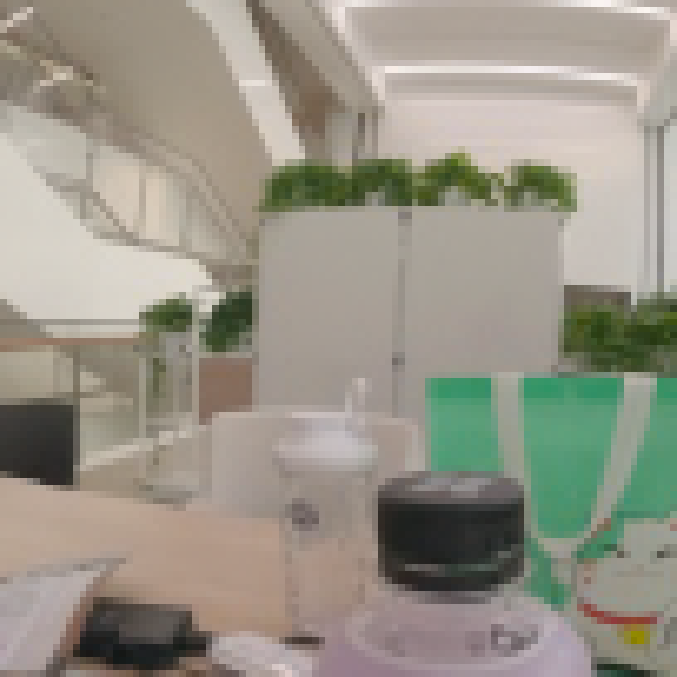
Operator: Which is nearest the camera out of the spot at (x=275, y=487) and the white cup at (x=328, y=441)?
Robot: white cup at (x=328, y=441)
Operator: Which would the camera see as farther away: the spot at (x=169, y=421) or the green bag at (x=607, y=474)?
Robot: spot at (x=169, y=421)
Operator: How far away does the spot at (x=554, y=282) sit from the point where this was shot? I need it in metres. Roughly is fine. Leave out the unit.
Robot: 2.69
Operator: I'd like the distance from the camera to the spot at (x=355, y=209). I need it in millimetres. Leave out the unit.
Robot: 3025
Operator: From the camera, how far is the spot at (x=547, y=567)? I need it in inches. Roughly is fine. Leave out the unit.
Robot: 16
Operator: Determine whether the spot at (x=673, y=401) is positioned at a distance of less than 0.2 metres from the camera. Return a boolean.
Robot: false
